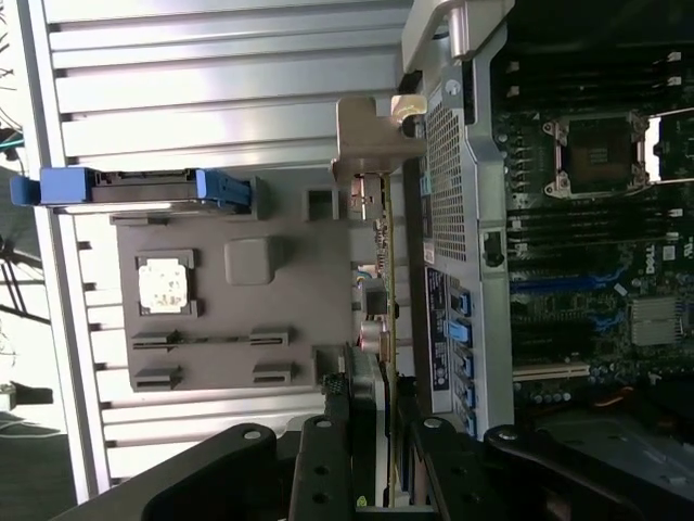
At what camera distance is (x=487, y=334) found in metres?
0.249

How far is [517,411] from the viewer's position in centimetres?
39.5

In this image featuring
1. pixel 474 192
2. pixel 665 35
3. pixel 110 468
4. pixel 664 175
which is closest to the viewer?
pixel 474 192

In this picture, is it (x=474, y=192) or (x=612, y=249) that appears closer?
(x=474, y=192)

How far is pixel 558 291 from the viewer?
0.400 meters

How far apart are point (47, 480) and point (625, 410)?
5.230 ft

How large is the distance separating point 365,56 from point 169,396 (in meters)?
0.379

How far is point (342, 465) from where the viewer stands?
0.087 metres

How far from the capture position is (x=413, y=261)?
396 millimetres

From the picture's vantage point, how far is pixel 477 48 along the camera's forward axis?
0.781 feet

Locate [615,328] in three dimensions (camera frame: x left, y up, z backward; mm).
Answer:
(-258, -60, -405)

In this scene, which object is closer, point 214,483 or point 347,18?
point 214,483

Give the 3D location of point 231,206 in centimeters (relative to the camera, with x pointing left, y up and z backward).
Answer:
(8.5, 4.4, -31.8)

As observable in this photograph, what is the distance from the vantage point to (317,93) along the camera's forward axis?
397 millimetres

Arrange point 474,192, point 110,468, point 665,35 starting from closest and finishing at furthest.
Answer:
1. point 474,192
2. point 665,35
3. point 110,468

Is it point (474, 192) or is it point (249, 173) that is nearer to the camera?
point (474, 192)

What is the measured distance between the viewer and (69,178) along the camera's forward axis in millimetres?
244

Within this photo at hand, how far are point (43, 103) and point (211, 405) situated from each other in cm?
32.8

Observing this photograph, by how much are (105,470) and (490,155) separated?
0.463m

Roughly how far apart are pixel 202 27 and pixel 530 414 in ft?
1.543

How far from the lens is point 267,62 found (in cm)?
39.3

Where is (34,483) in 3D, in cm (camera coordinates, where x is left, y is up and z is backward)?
(96.7, -67.5, -131.1)

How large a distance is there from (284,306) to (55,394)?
4.077ft
